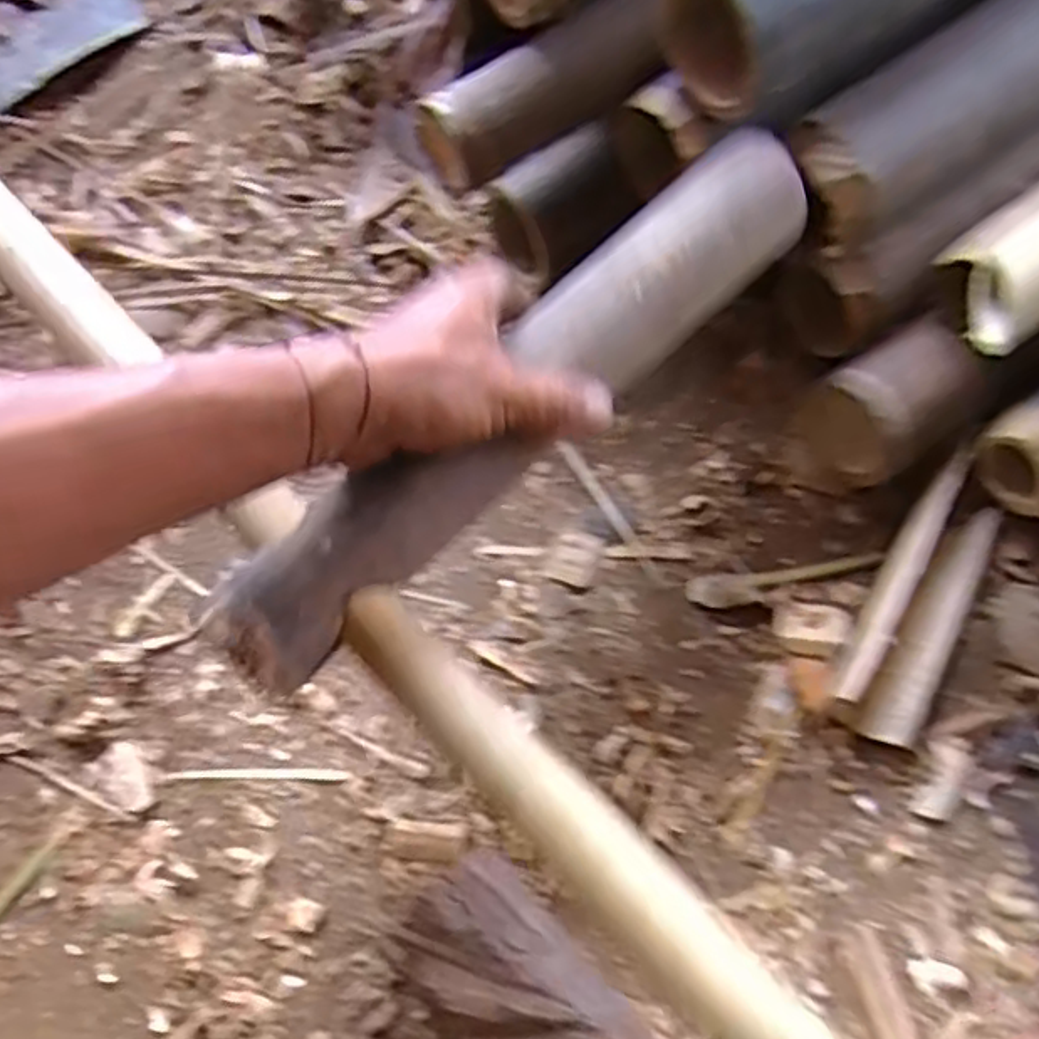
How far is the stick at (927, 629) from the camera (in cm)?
52.8
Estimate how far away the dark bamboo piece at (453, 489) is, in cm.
42.3
